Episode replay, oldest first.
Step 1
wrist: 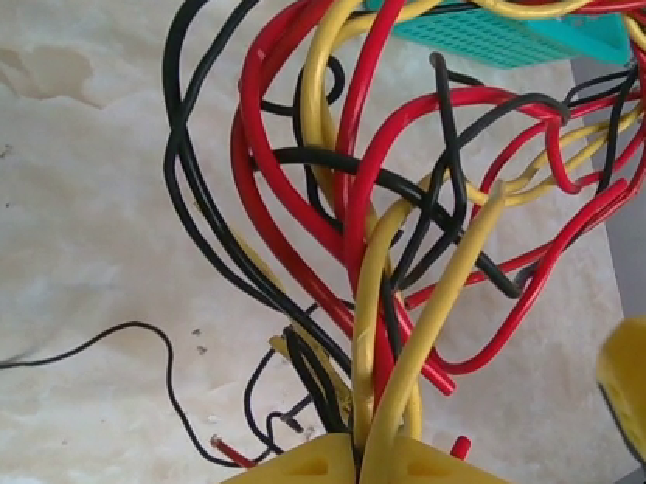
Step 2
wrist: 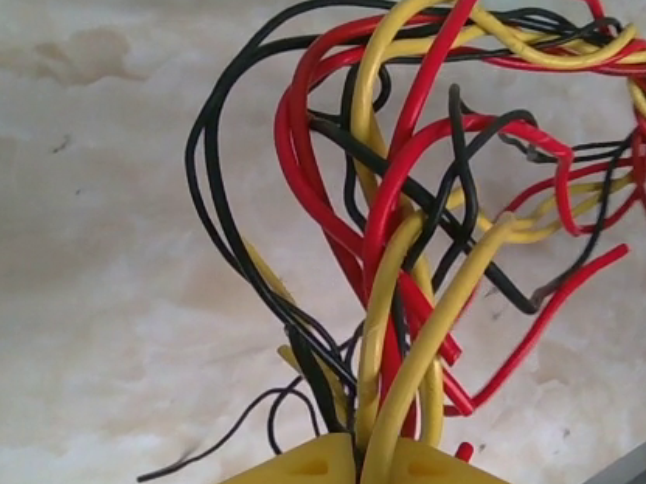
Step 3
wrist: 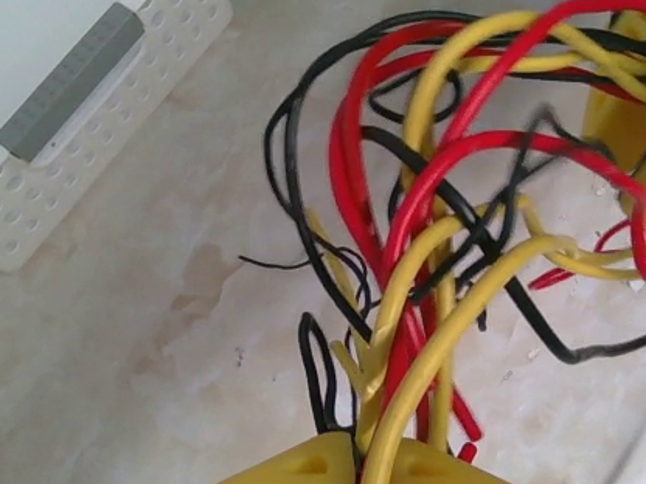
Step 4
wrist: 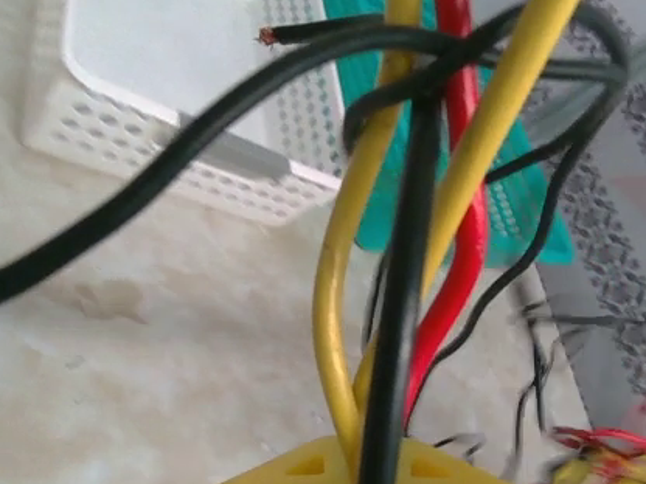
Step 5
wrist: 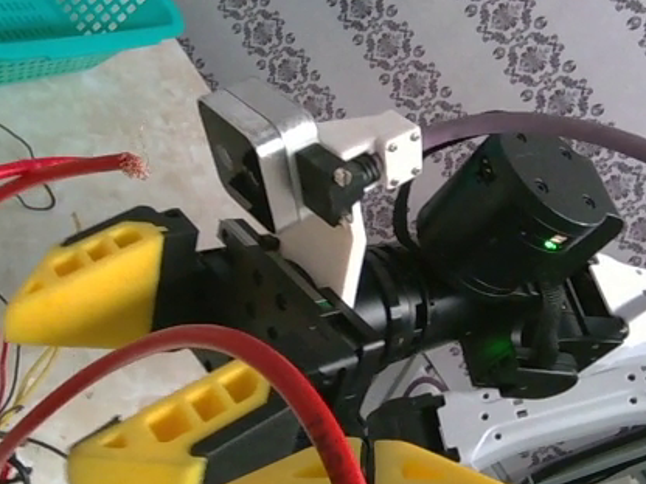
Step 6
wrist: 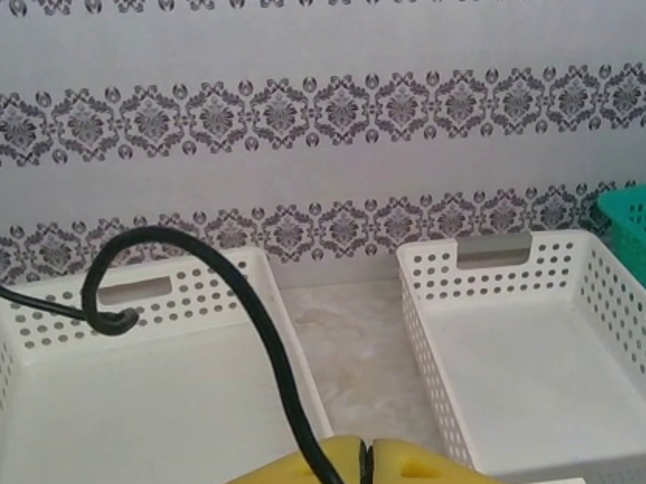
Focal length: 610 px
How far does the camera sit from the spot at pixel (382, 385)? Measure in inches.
Roughly 22.0 inches

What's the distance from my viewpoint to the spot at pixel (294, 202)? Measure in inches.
Roughly 25.2 inches

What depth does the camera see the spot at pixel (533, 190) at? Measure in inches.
Roughly 26.0 inches

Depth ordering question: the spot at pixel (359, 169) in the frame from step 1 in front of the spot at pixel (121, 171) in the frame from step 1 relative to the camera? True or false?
True

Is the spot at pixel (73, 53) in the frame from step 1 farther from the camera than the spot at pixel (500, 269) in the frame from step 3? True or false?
True

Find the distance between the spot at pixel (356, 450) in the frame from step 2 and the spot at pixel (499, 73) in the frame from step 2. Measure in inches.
Roughly 15.0 inches

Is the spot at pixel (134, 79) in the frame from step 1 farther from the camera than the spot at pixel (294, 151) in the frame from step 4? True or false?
False

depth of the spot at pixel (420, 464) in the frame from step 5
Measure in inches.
Roughly 3.2 inches

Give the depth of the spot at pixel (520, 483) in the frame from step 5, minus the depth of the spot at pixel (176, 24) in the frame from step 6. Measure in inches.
11.6 inches

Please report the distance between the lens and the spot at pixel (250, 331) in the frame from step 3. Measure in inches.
Roughly 12.1 inches

